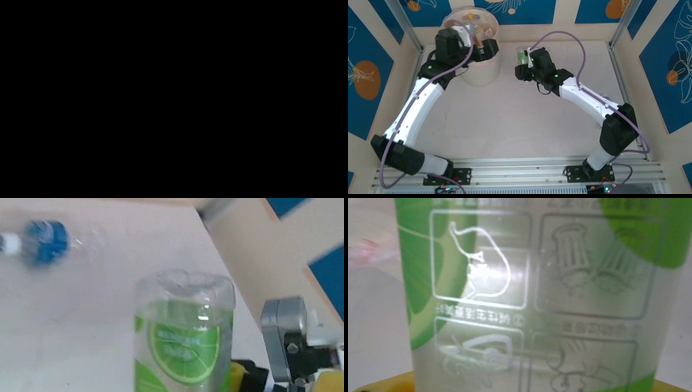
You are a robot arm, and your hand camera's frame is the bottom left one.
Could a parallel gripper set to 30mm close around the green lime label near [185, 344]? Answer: Nope
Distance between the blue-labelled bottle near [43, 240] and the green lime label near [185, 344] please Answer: 323mm
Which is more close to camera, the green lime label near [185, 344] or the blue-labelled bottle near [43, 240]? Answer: The green lime label
